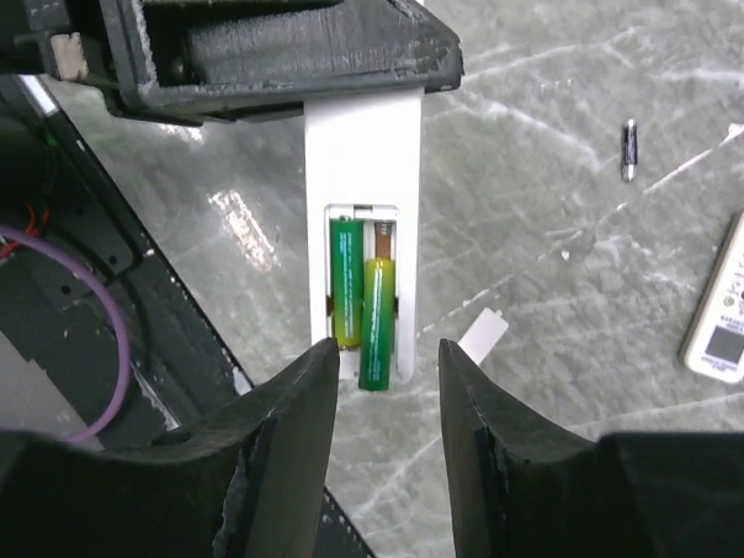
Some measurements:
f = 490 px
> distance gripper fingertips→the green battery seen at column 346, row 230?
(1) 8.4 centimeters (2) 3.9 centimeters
(2) 3.9 centimeters
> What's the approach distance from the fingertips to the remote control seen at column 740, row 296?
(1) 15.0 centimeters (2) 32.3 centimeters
(1) 15.0 centimeters
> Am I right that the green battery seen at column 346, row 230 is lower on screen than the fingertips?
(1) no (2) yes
(1) no
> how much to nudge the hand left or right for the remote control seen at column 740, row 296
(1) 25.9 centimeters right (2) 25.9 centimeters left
(1) 25.9 centimeters right
